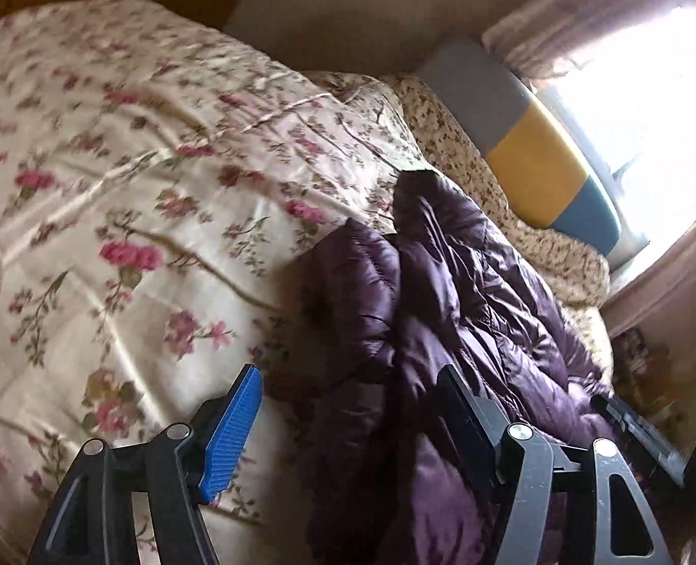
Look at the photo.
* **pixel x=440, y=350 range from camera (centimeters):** 13
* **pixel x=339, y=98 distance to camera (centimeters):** 56
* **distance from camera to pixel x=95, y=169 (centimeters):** 13
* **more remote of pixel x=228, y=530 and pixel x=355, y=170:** pixel x=355, y=170
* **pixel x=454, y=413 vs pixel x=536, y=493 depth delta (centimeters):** 5
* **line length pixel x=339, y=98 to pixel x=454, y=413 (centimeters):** 62
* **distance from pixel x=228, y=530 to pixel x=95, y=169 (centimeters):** 20
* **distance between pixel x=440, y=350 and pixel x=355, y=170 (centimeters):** 23
